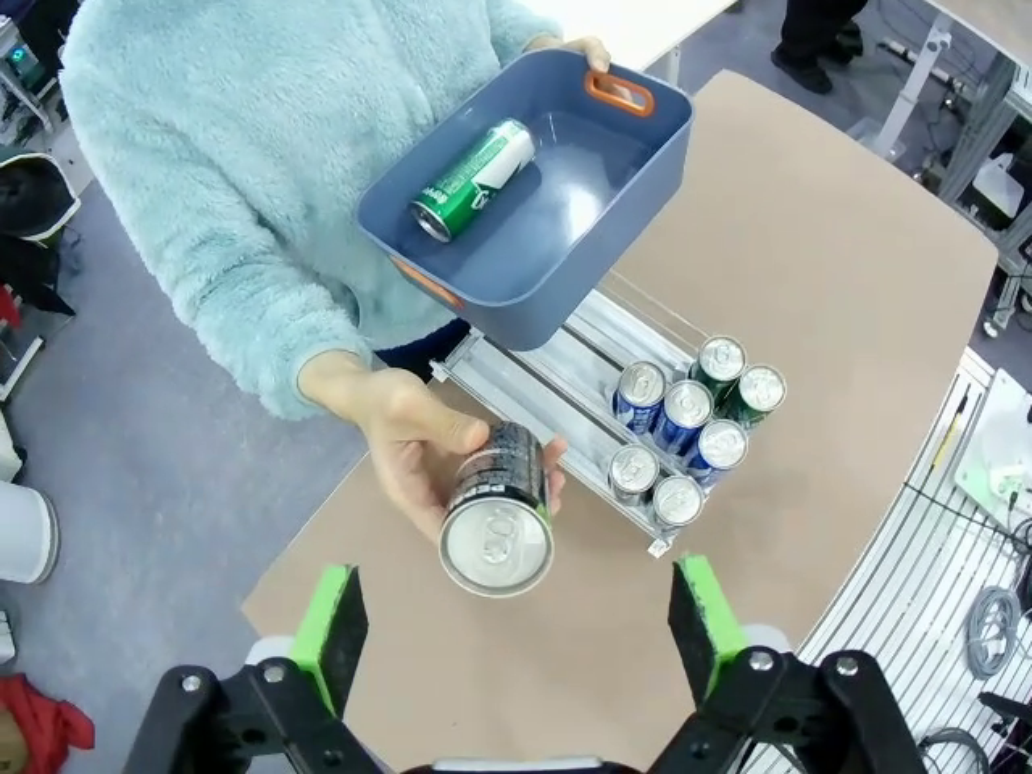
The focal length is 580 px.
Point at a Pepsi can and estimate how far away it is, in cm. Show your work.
Location: (686, 411)
Opposite edges: (663, 407), (701, 426)
Apparent size = sqrt((701 - 663)**2 + (426 - 407)**2) = 42 px
Real size ~ 4.4 cm
Distance from the camera = focal length * real size / apparent size = 580 * 4.4 / 42 = 60.8 cm
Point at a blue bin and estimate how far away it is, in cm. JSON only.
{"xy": [513, 274], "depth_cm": 53.3}
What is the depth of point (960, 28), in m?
2.052
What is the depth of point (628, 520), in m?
0.693
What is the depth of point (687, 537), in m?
0.677
